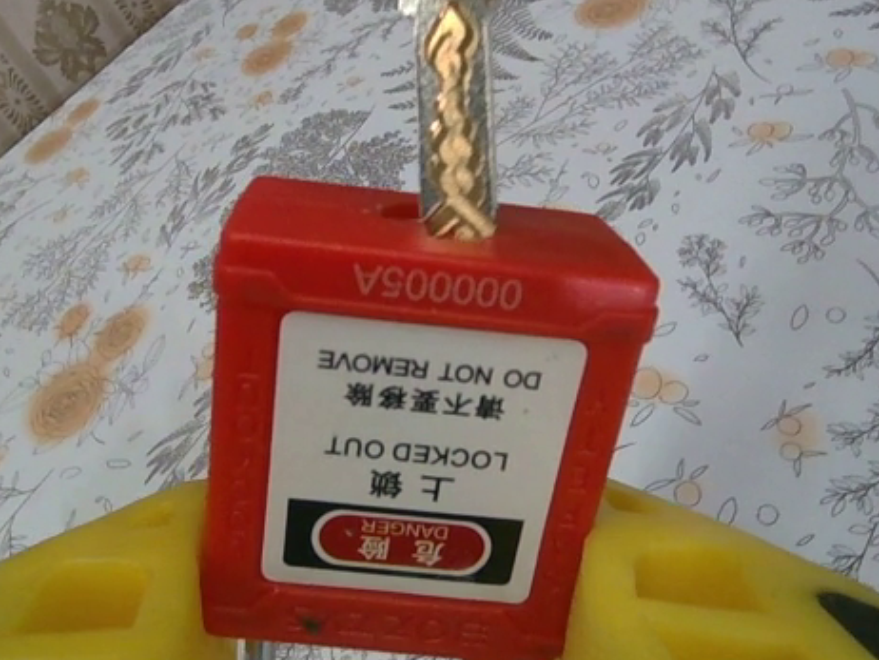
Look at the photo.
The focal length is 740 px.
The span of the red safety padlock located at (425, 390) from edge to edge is 3.6 cm.
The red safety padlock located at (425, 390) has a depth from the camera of 6.4 cm.
